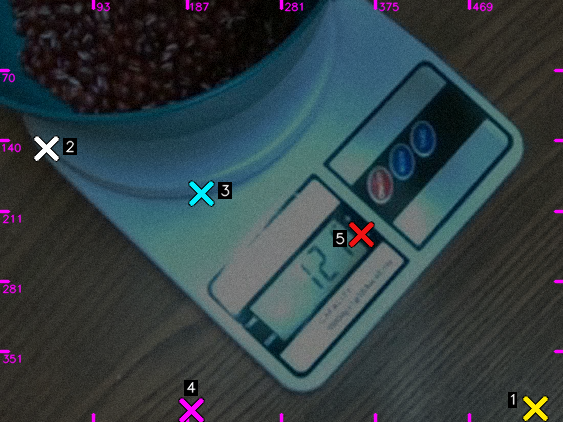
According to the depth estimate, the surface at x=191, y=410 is 28.4cm from the camera.
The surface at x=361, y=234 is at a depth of 28.1cm.
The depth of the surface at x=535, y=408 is 27.4cm.
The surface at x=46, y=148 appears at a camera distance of 29.3cm.
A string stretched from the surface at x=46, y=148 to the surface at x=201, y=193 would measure 7.3cm.
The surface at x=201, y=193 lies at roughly 27.9cm from the camera.
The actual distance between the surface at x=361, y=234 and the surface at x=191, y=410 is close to 10.4cm.
